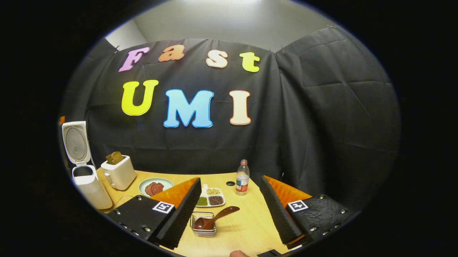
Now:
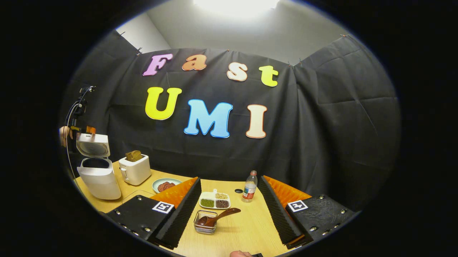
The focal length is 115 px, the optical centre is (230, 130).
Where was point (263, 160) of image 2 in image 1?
[250, 147]
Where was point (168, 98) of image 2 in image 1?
[144, 91]
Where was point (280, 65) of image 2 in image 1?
[262, 51]
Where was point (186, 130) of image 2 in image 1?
[165, 123]
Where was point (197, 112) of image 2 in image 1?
[176, 103]
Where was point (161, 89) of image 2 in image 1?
[136, 83]
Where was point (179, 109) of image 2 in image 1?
[156, 102]
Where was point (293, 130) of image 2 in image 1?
[279, 114]
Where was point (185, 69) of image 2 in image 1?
[162, 60]
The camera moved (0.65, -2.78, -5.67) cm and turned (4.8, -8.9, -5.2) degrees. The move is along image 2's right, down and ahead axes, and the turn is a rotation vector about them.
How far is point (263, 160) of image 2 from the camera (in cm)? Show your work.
Match in image 1: (250, 147)
Lens distortion: too large to triangulate
Depth by eye ≈ 88.0 cm
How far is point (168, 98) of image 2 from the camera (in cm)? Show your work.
Match in image 1: (144, 91)
Lens distortion: too large to triangulate
Depth by eye ≈ 81.6 cm
